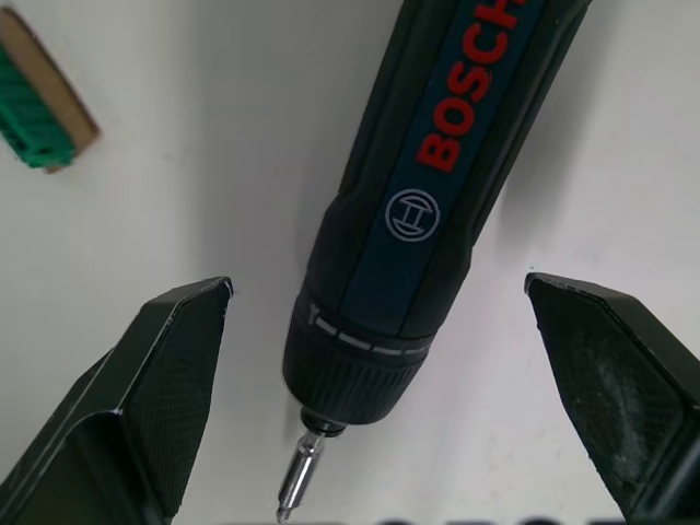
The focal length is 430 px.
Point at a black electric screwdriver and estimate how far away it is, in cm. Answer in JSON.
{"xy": [470, 66], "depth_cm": 8.7}
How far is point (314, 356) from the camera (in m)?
0.12
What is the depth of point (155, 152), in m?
0.14
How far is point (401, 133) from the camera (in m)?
0.10
